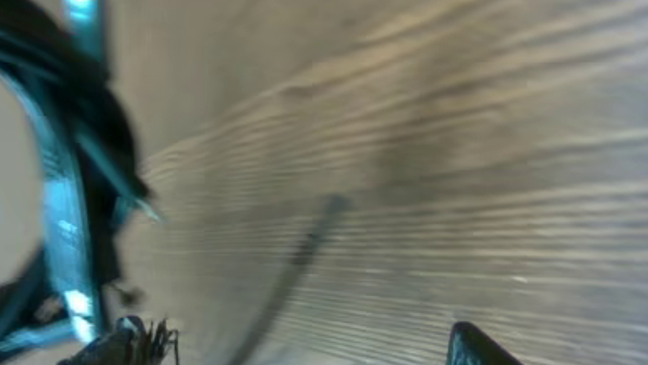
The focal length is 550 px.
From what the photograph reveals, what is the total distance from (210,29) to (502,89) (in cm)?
26.7

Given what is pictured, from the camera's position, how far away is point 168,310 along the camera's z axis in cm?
54.3

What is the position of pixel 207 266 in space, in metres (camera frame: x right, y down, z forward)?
(-0.097, 0.069, 0.452)

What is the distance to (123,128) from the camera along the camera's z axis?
0.14 meters

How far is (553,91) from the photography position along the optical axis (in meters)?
0.19

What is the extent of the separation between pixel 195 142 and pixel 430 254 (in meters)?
0.27

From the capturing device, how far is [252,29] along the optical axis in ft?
1.17

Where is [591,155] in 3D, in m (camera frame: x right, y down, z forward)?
(0.088, -0.009, 0.181)

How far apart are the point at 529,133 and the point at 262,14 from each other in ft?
0.67

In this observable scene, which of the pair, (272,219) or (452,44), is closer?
(452,44)

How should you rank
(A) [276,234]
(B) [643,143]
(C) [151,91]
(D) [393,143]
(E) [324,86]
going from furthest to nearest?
(C) [151,91] > (A) [276,234] > (E) [324,86] > (D) [393,143] > (B) [643,143]

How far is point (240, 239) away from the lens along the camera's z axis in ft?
1.30

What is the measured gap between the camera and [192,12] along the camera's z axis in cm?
43.4

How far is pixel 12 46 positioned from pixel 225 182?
291 millimetres

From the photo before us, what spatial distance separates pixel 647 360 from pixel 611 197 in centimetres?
5.1

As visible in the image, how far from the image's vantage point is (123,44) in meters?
0.60

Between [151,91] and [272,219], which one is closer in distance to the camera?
[272,219]

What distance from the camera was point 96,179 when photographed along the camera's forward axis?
14.3cm

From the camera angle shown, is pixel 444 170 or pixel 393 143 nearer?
pixel 444 170

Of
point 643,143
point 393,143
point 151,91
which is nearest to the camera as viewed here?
point 643,143

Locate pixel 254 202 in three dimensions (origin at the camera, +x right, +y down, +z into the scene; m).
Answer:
(-0.048, 0.013, 0.375)

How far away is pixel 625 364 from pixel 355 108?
6.21 inches

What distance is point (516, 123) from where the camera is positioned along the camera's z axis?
0.20 meters
